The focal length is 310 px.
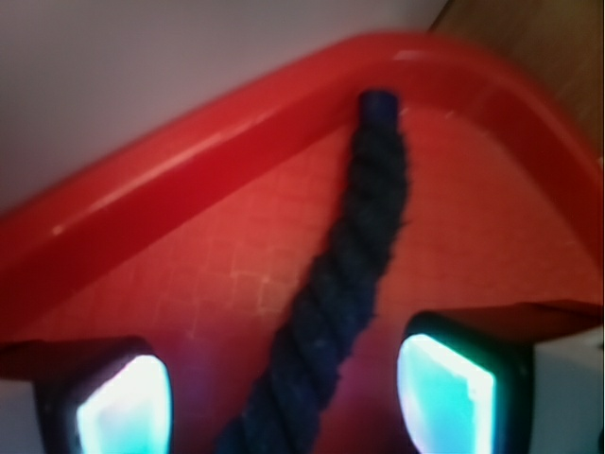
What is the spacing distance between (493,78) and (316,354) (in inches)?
4.05

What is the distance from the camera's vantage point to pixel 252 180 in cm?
8.9

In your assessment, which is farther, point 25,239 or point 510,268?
point 510,268

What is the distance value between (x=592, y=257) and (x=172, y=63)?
0.466 feet

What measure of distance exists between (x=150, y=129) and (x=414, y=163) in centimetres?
7.7

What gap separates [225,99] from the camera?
0.08m

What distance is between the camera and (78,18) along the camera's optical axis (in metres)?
0.04

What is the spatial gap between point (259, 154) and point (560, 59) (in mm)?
100

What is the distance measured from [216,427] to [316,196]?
64 mm

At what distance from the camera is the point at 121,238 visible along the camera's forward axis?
74 mm

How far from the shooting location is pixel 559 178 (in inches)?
3.83

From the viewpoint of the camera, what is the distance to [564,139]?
0.306 ft

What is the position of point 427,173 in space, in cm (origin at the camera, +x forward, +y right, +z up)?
(9.7, 4.4, 1.8)

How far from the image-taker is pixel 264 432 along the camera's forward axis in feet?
0.20

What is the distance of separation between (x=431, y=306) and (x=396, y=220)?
0.089 feet

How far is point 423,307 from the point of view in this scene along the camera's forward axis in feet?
0.28

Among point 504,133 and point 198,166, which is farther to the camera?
point 504,133

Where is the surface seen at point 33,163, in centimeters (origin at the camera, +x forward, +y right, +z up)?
(6.1, -5.3, 1.4)

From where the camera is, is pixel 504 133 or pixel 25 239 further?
pixel 504 133

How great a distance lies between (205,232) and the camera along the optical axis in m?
0.08

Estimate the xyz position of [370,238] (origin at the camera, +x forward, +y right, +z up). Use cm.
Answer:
(7.5, 2.0, -0.2)
